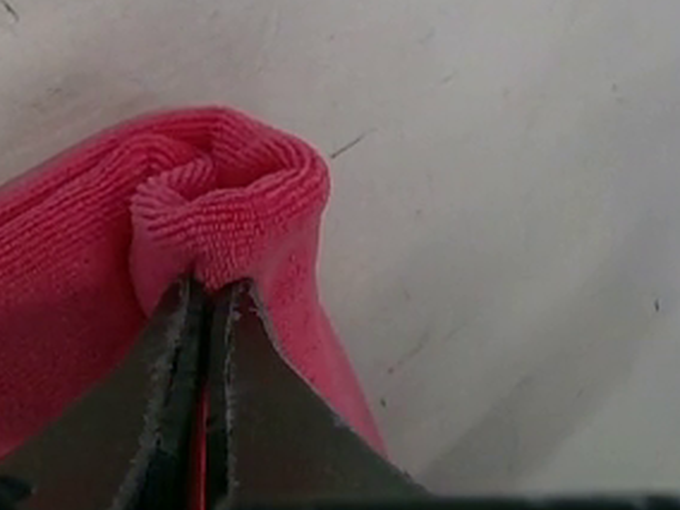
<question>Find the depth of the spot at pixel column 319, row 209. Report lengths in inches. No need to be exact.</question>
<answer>6</answer>
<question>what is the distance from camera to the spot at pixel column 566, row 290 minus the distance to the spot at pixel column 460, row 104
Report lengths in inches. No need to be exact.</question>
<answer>2</answer>
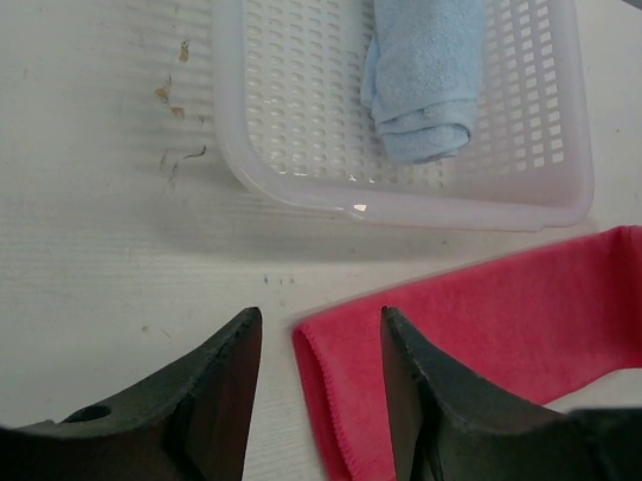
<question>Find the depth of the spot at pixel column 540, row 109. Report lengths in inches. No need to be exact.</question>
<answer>13</answer>
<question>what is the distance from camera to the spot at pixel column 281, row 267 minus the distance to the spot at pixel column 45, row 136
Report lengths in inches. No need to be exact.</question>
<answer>2</answer>
